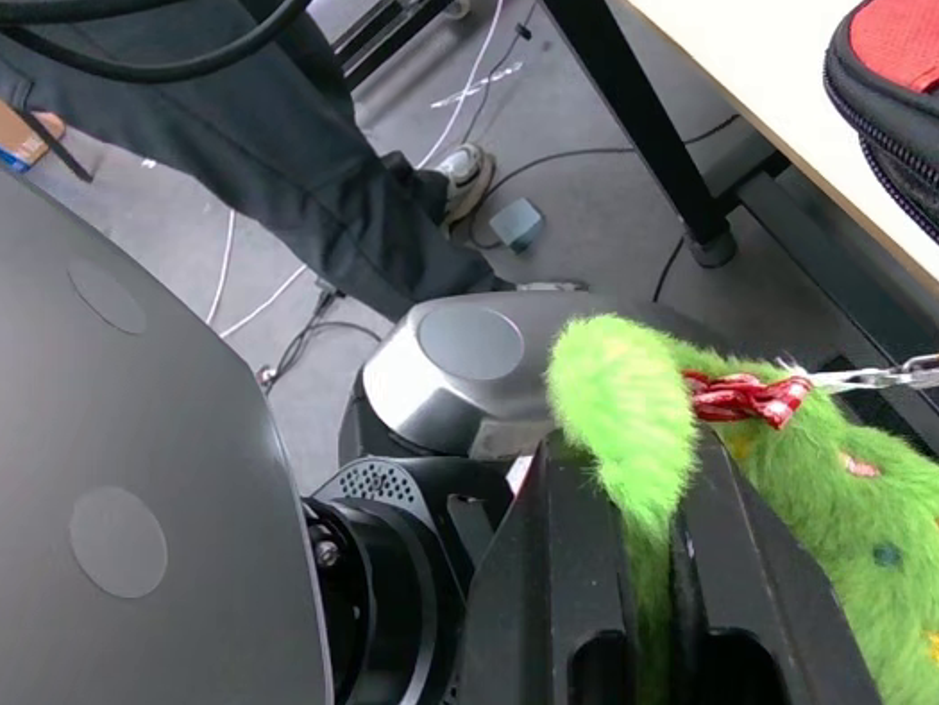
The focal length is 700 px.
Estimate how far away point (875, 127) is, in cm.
15.3
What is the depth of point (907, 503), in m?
0.092
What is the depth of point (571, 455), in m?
0.079
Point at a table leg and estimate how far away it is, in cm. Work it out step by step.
Position in the image: (653, 138)
Edge pixels: (609, 106), (648, 82)
Apparent size = √((648 - 609)² + (106 - 82)²) = 46 px
Physical size ≈ 5.1 cm
Depth = focal length · physical size / apparent size = 700 · 5.1 / 46 = 77.6 cm
